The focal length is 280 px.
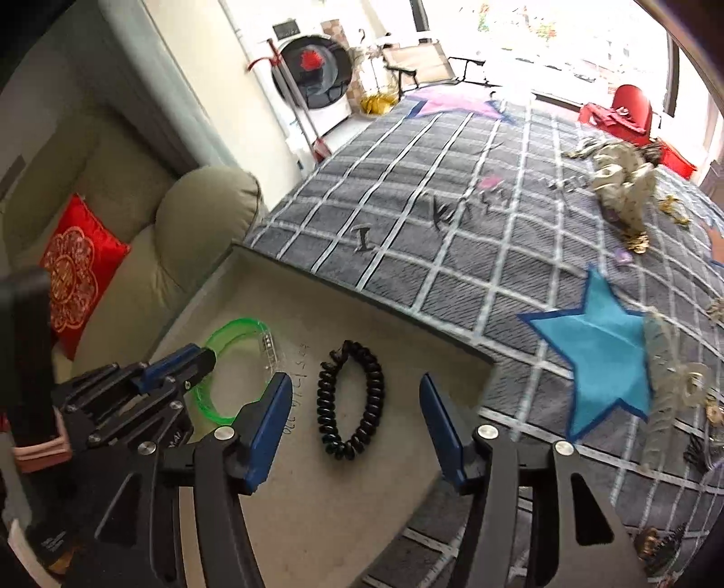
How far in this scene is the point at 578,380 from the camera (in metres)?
0.122

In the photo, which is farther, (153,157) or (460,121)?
(153,157)

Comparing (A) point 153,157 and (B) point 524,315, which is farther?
(A) point 153,157

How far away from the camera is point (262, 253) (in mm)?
190

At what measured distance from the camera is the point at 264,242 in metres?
0.251

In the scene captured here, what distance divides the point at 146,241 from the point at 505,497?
0.820 meters

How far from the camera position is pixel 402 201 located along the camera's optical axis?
22.8cm

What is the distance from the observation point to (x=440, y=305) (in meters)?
0.172

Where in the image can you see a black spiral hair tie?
(351,400)

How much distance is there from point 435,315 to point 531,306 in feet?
0.214

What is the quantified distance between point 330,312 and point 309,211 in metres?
0.131

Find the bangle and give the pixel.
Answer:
[226, 330]

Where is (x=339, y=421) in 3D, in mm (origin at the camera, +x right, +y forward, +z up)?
(-8, 146, -62)

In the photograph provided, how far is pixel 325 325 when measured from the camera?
175mm

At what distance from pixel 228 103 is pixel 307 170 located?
1.788 feet

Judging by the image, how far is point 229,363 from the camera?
7.31 inches

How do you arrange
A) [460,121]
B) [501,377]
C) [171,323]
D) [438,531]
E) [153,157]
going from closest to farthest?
[438,531]
[501,377]
[171,323]
[460,121]
[153,157]

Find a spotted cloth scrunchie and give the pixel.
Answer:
(625,186)

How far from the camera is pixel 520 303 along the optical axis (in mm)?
156

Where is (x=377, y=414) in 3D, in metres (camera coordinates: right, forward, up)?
(0.013, 0.141, -0.056)
